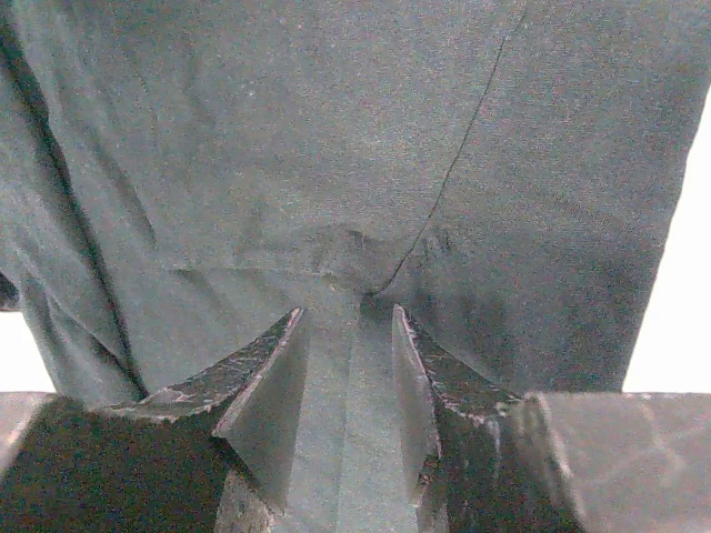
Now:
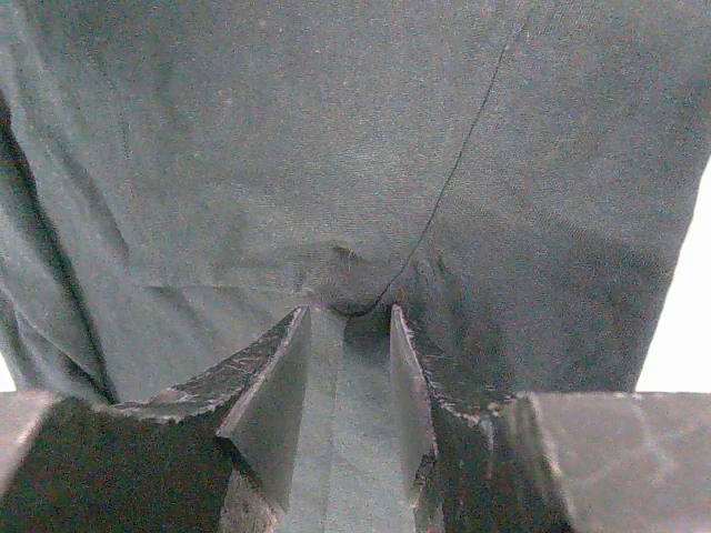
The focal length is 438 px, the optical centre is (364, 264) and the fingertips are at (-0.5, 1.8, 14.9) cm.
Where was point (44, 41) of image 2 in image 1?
[84, 43]
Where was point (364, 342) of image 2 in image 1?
[379, 318]
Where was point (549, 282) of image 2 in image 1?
[549, 258]
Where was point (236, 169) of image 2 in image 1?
[257, 156]
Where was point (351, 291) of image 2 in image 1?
[365, 270]
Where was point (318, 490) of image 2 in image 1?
[332, 465]
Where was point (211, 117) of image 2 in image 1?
[234, 108]
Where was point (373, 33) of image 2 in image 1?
[385, 28]
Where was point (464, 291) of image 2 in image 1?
[470, 268]
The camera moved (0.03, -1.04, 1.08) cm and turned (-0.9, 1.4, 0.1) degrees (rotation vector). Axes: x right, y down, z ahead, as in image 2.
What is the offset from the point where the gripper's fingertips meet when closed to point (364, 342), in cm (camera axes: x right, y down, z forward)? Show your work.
Same point in image 1: (379, 318)
Lens distortion: small
Without the rotation = (379, 318) rotated by (0.9, -1.4, -0.1) degrees = (368, 311)
Shift in y = 311 - 342 = -31 px
Pixels from centre = 311 - 264 = 47 px
Depth = (focal length * move down - pixels from centre * move ahead) / shift = (438 * (-1.04) - 47 * 1.08) / (-31) = (-455.52 - 50.76) / (-31) = -506.28 / (-31) = 16.3 cm
Right of the camera = (x - centre x) * depth / focal length = (364 - 364) * 16.3 / 438 = 0.0 cm
Down from the camera = (y - centre y) * depth / focal length = (342 - 264) * 16.3 / 438 = 2.9 cm
From the fingertips = (right, down, depth) - fingertips = (0.0, 2.9, 16.3) - (-0.5, 1.8, 14.9) = (0.5, 1.1, 1.4) cm
Would the fingertips close on that exact spot? no
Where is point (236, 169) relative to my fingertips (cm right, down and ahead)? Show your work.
Same point in image 1: (257, 156)
Lens distortion: small
Without the rotation = (257, 156) rotated by (0.9, -1.4, -0.1) degrees = (245, 148)
Shift in y = 148 - 169 = -21 px
Pixels from centre = 148 - 264 = -116 px
Depth = (focal length * move down - pixels from centre * move ahead) / shift = (438 * (-1.04) - (-116) * 1.08) / (-21) = (-455.52 - (-125.28)) / (-21) = -330.24 / (-21) = 15.7 cm
Right of the camera = (x - centre x) * depth / focal length = (236 - 364) * 15.7 / 438 = -4.6 cm
Down from the camera = (y - centre y) * depth / focal length = (169 - 264) * 15.7 / 438 = -3.4 cm
From the fingertips = (right, down, depth) - fingertips = (-4.6, -3.4, 15.7) - (-0.5, 1.8, 14.9) = (-4.1, -5.2, 0.8) cm
Would the fingertips close on that exact spot? no
